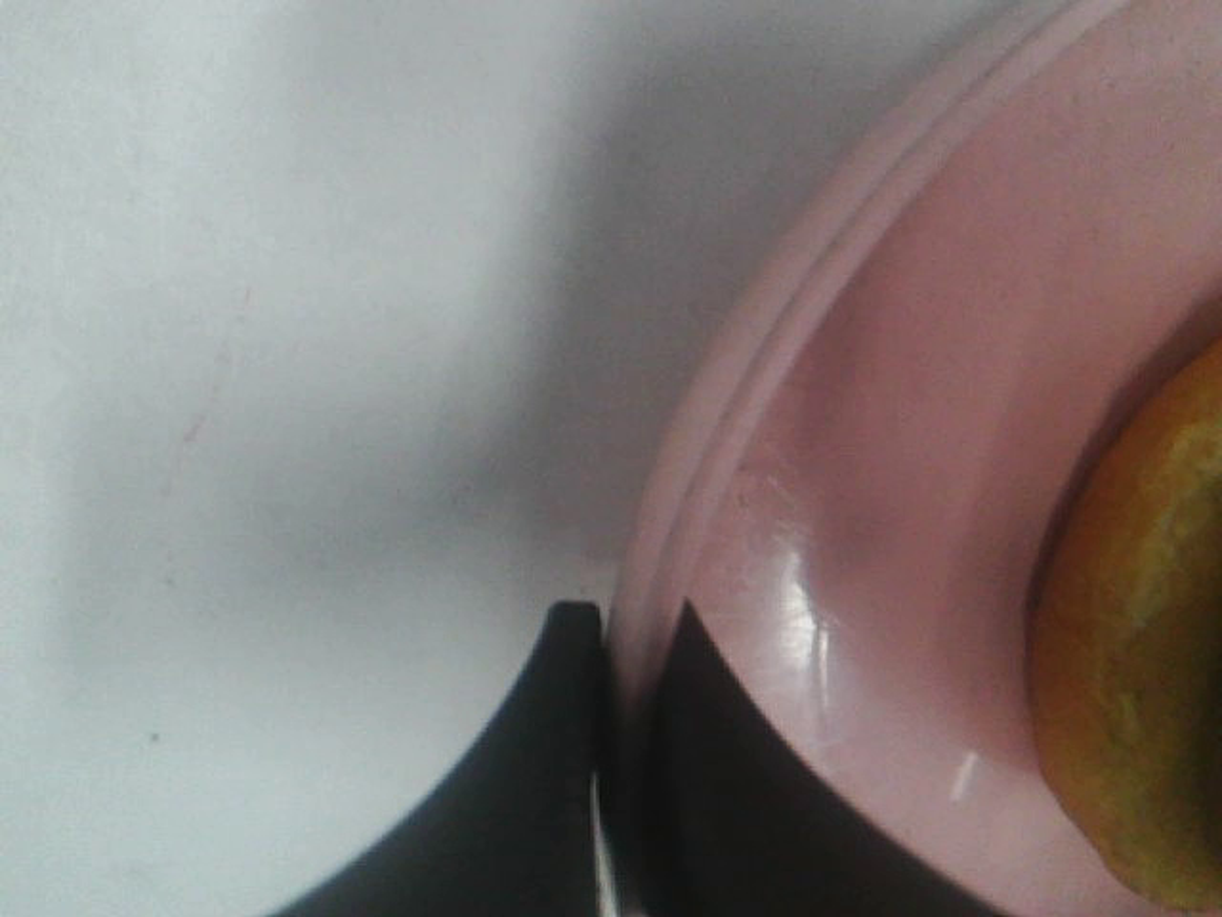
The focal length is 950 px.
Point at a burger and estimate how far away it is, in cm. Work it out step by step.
Pixel: (1146, 652)
Edges: (1123, 419), (1123, 883)
Size in pixels = 883 − 419 = 464 px
Actual size ≈ 6.4 cm
Distance = focal length × actual size / size in pixels = 950 × 6.4 / 464 = 13.1 cm
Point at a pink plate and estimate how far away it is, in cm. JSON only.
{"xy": [898, 383], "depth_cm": 12.2}
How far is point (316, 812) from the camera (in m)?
0.149
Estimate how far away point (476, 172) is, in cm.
12.8
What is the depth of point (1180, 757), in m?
0.128
